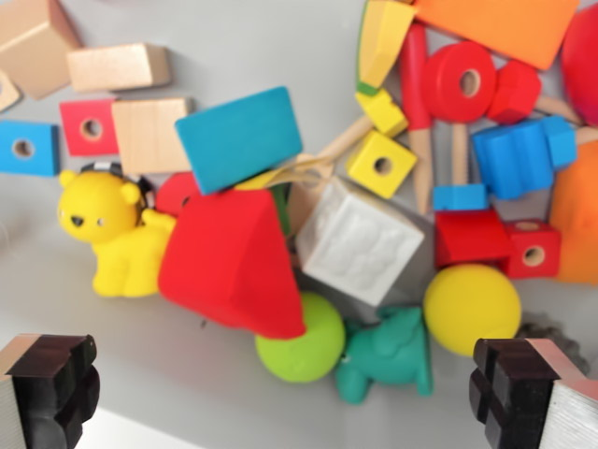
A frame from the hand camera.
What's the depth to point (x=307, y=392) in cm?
33.6 centimeters
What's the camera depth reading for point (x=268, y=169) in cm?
31.7 centimeters
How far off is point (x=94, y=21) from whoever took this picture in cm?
29.6 centimeters
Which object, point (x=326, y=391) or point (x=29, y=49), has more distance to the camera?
point (x=326, y=391)
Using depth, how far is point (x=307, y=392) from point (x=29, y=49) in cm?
28.0 centimeters
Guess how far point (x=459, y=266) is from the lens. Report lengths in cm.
31.7 centimeters
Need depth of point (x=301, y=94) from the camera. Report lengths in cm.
31.1 centimeters
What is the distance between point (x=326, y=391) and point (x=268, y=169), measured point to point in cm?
16.4 centimeters
